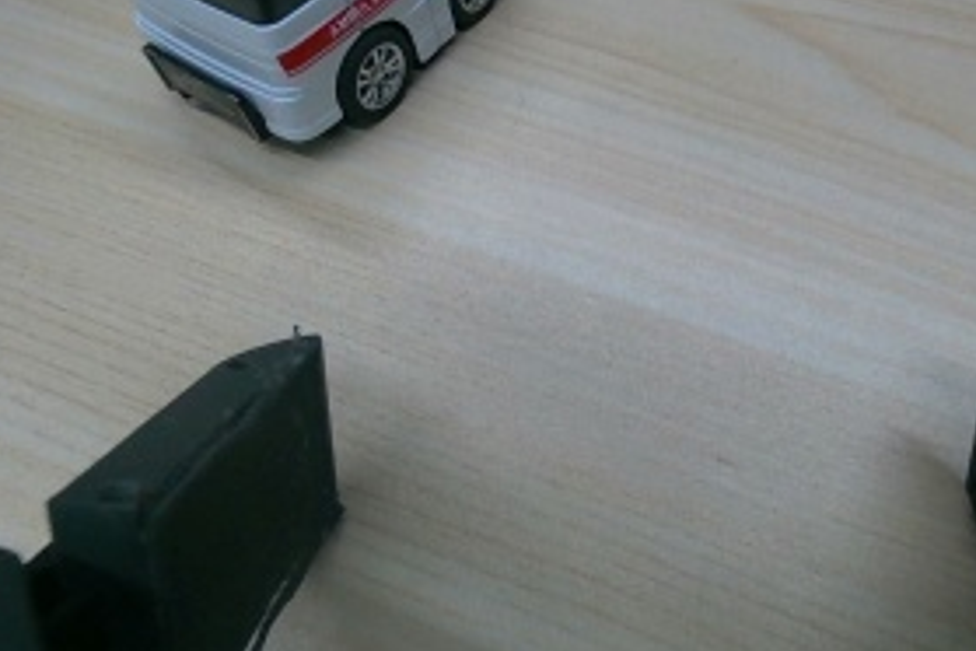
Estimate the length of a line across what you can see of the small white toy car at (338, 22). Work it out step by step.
True size: about 5.6 cm
Endpoints: (138, 22), (477, 22)
Apparent size = 477 - 138 = 339 px
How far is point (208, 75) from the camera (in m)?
0.120
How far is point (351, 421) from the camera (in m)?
0.106
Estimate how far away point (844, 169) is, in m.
0.126
